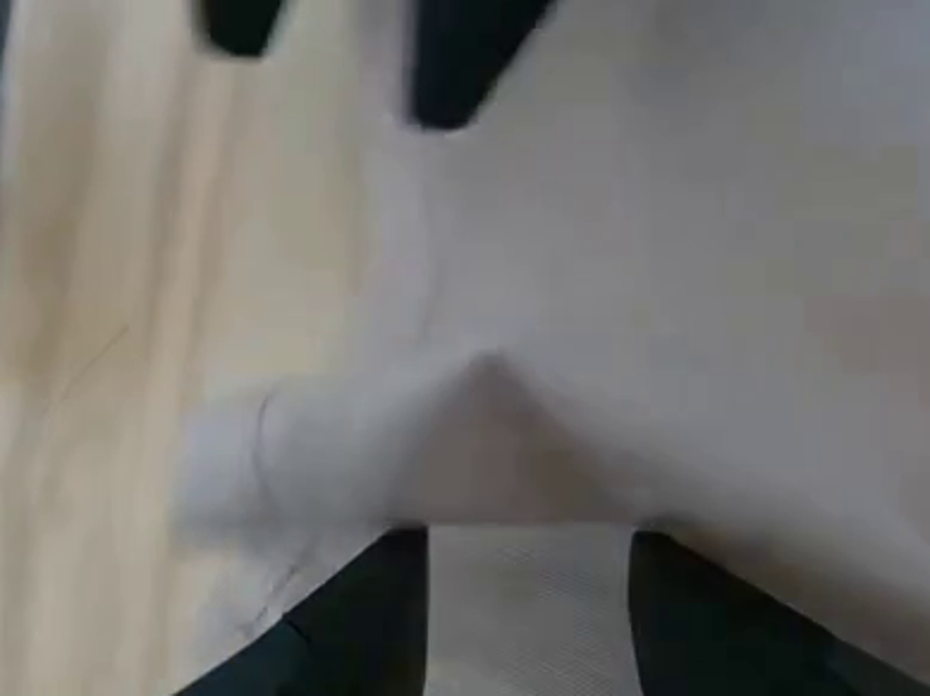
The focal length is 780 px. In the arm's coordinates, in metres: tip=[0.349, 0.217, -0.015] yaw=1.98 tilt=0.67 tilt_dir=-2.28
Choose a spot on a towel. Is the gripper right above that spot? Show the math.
Towel: pixel (484, 410)
Spot straight below the gripper: (544, 558)
Offset right in the picture ≈ -0.009 m
Offset up in the picture ≈ 0.022 m
Picture right, in the arm's axes = (cos(yaw), sin(yaw)) = (cos(1.98), sin(1.98)) = (-0.398, 0.917)
Picture up, in the arm's axes = (-sin(yaw), cos(yaw)) = (-0.917, -0.398)
Move = offset right × picture right + offset up × picture up = -0.009 × (-0.398, 0.917) + 0.022 × (-0.917, -0.398) = (-0.017, -0.017) m
Target = tip + move = (0.349, 0.217) + (-0.017, -0.017) = (0.332, 0.200) m
Length of the move = √((-0.017)² + (-0.017)²) = 0.024 m
Lined up (within 0.02 m)? 0.024 ≥ 0.02, so no
